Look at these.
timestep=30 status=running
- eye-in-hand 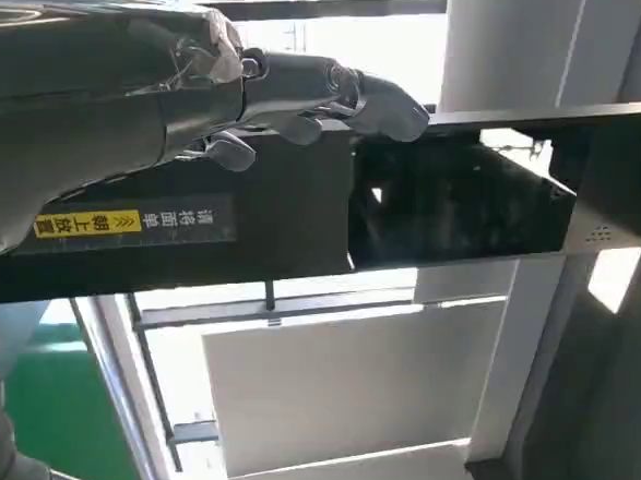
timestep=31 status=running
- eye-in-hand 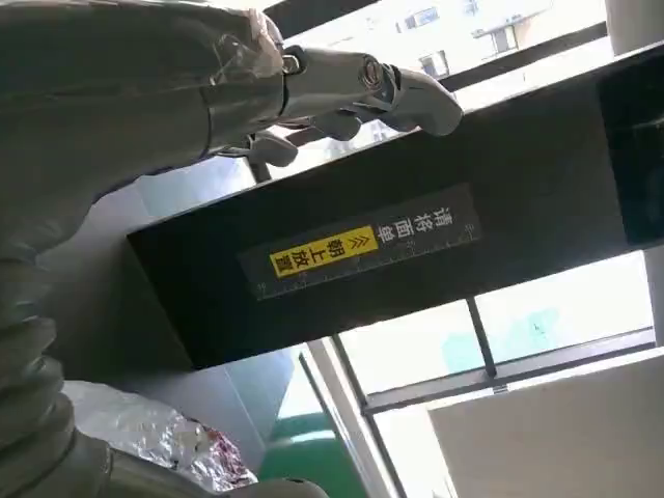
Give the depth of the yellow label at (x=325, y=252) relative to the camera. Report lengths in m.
0.36
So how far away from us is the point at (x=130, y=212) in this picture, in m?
0.39
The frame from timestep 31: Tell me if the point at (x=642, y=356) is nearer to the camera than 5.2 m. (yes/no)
yes
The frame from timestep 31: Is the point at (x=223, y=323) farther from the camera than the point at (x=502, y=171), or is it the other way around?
point at (x=223, y=323)
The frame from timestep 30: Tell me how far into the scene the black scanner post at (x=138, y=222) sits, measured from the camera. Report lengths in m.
0.40
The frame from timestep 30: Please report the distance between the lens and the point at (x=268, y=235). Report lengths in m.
0.42
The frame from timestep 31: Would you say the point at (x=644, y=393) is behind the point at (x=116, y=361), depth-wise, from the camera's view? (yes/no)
yes
